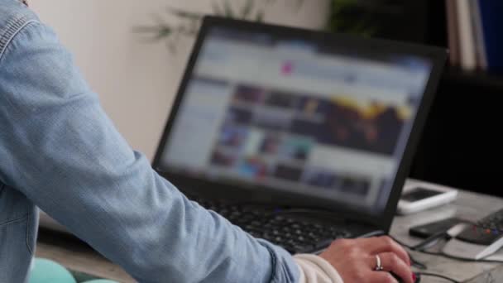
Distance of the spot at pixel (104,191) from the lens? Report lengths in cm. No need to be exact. 128cm
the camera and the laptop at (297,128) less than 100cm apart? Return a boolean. false
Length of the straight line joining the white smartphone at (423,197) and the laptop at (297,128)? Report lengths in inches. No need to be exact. 9in
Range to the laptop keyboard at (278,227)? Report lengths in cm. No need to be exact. 167cm
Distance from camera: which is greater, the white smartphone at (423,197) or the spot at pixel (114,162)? the white smartphone at (423,197)
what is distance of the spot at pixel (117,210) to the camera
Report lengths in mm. 1289mm
